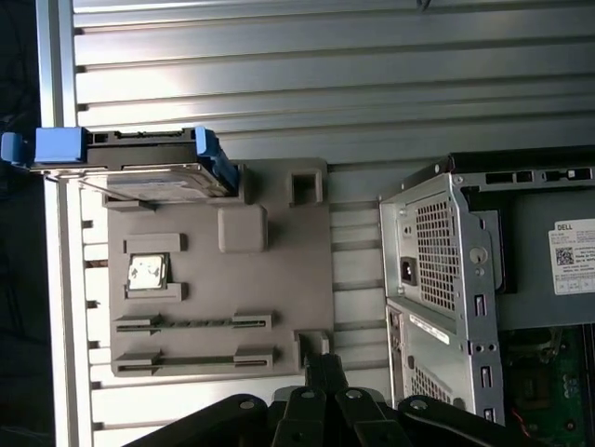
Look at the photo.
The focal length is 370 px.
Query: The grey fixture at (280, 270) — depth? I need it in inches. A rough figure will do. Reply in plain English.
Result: The camera sees the grey fixture at (280, 270) at a depth of 14 inches.
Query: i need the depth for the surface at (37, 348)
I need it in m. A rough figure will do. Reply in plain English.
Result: The estimated depth of the surface at (37, 348) from the camera is 1.14 meters.
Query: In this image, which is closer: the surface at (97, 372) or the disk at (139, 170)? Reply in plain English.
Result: Between the surface at (97, 372) and the disk at (139, 170), the one more in the foreground is the disk at (139, 170).
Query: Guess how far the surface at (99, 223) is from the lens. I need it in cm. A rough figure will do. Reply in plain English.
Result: The surface at (99, 223) appears at a camera distance of 37 centimeters.
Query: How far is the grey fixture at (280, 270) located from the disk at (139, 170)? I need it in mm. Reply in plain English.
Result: Between the grey fixture at (280, 270) and the disk at (139, 170), the distance is 176 millimeters.
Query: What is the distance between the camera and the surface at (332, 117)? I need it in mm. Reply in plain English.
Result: Measured from the camera, the surface at (332, 117) is 375 millimeters away.
